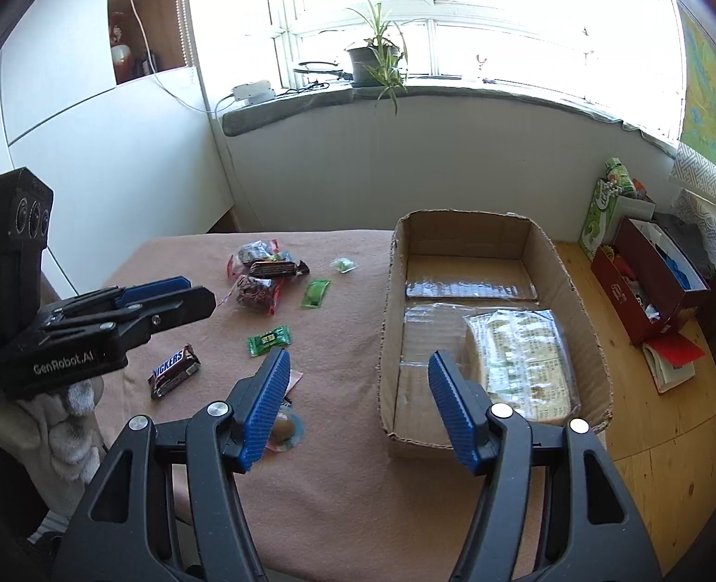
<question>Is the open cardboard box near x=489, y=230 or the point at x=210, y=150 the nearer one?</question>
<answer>For the open cardboard box near x=489, y=230 versus the point at x=210, y=150, closer to the camera is the open cardboard box near x=489, y=230.</answer>
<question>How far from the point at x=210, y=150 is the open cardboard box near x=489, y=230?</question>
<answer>The vector from the open cardboard box near x=489, y=230 to the point at x=210, y=150 has a length of 33.0 inches.</answer>
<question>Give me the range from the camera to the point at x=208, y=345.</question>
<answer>Looking through the camera, the point at x=208, y=345 is about 11.6 inches away.</answer>
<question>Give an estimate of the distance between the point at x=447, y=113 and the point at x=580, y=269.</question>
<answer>distance from the point at x=447, y=113 to the point at x=580, y=269 is roughly 22.7 inches</answer>
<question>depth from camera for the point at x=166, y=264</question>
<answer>Looking through the camera, the point at x=166, y=264 is about 17.2 inches away.</answer>
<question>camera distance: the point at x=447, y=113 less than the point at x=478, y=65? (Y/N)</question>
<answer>Y.</answer>
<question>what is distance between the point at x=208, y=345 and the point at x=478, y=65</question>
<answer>distance from the point at x=208, y=345 to the point at x=478, y=65 is roughly 57.7 inches</answer>
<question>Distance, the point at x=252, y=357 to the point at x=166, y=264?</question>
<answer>As the crow flies, the point at x=252, y=357 to the point at x=166, y=264 is 12.2 inches.</answer>
